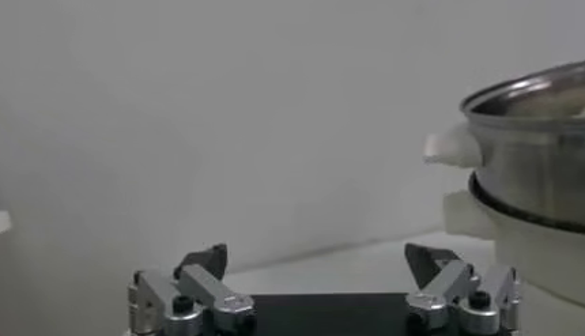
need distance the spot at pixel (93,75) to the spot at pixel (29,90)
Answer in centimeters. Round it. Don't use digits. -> Ten centimetres
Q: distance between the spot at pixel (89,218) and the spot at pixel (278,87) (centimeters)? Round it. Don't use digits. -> Thirty-seven centimetres
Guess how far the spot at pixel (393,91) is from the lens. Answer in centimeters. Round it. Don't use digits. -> Sixty-three centimetres
